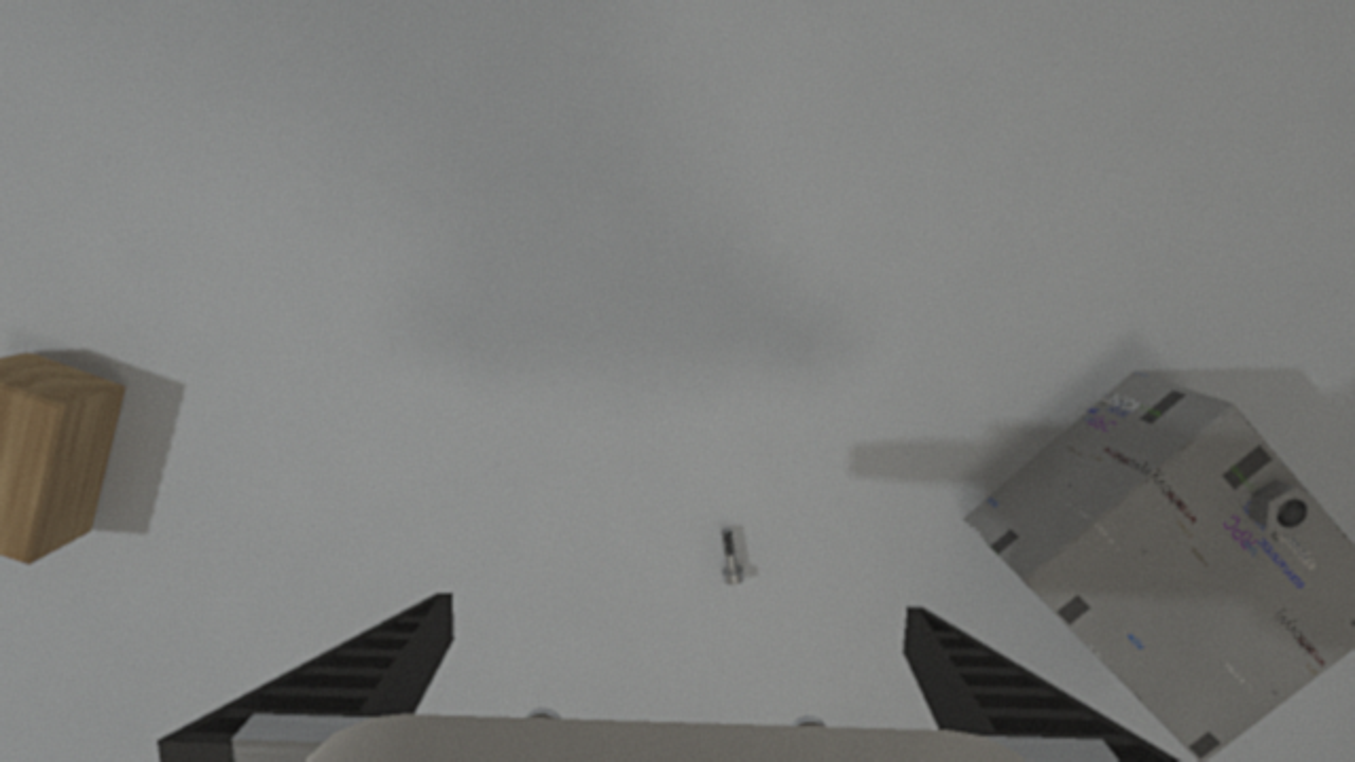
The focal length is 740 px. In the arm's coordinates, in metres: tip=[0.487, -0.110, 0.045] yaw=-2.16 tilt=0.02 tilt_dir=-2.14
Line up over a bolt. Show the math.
Bolt: pixel (731, 568)
Where the gripper would land: (675, 456)
Gap right in the image ≈ 0.020 m
Gap up in the image ≈ -0.037 m
Image right, in the arm's axes = (cos(yaw), sin(yaw)) = (cos(-2.16), sin(-2.16)) = (-0.556, -0.831)
Image up, in the arm's axes = (-sin(yaw), cos(yaw)) = (0.831, -0.556)
Move = gap right × image right + gap up × image up = 0.020 × (-0.556, -0.831) + (-0.037) × (0.831, -0.556) = (-0.042, 0.004) m
Goal = tip + move = (0.487, -0.110) + (-0.042, 0.004) = (0.445, -0.106) m
Distance to move = √((-0.042)² + 0.004²) = 0.042 m
Lined up already (within 0.02 m)? 0.042 ≥ 0.02, so no
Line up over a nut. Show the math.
Nut: pixel (1290, 517)
Where the gripper would land: (675, 456)
Gap right in the image ≈ 0.169 m
Gap up in the image ≈ 0.002 m
Image right, in the arm's axes = (cos(yaw), sin(yaw)) = (cos(-2.16), sin(-2.16)) = (-0.556, -0.831)
Image up, in the arm's axes = (-sin(yaw), cos(yaw)) = (0.831, -0.556)
Move = gap right × image right + gap up × image up = 0.169 × (-0.556, -0.831) + 0.002 × (0.831, -0.556) = (-0.092, -0.142) m
Goal = tip + move = (0.487, -0.110) + (-0.092, -0.142) = (0.395, -0.252) m
Distance to move = √((-0.092)² + (-0.142)²) = 0.169 m
Lined up already (within 0.02 m)? 0.169 ≥ 0.02, so no
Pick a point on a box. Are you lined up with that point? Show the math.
Box: pixel (1178, 559)
Where the gripper would land: (675, 456)
Gap right in the image ≈ 0.143 m
Gap up in the image ≈ -0.012 m
Image right, in the arm's axes = (cos(yaw), sin(yaw)) = (cos(-2.16), sin(-2.16)) = (-0.556, -0.831)
Image up, in the arm's axes = (-sin(yaw), cos(yaw)) = (0.831, -0.556)
Move = gap right × image right + gap up × image up = 0.143 × (-0.556, -0.831) + (-0.012) × (0.831, -0.556) = (-0.089, -0.112) m
Goal = tip + move = (0.487, -0.110) + (-0.089, -0.112) = (0.398, -0.222) m
Distance to move = √((-0.089)² + (-0.112)²) = 0.143 m
Lined up (within 0.02 m)? 0.143 ≥ 0.02, so no
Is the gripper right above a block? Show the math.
Block: pixel (51, 454)
Where the gripper would land: (675, 456)
Gap right in the image ≈ -0.186 m
Gap up in the image ≈ 0.005 m
Image right, in the arm's axes = (cos(yaw), sin(yaw)) = (cos(-2.16), sin(-2.16)) = (-0.556, -0.831)
Image up, in the arm's axes = (-sin(yaw), cos(yaw)) = (0.831, -0.556)
Move = gap right × image right + gap up × image up = -0.186 × (-0.556, -0.831) + 0.005 × (0.831, -0.556) = (0.108, 0.152) m
Goal = tip + move = (0.487, -0.110) + (0.108, 0.152) = (0.595, 0.042) m
Distance to move = √(0.108² + 0.152²) = 0.186 m
Lined up (within 0.02 m)? 0.186 ≥ 0.02, so no
